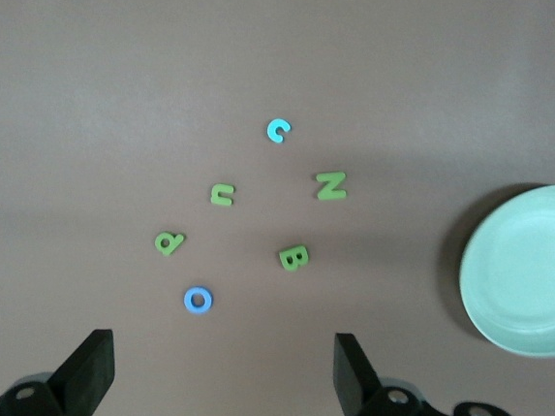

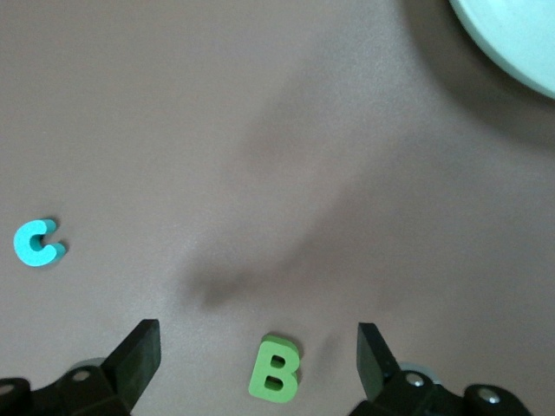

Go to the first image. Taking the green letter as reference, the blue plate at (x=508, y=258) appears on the right side in the photo.
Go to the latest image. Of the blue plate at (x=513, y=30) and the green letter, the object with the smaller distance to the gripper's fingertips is the green letter.
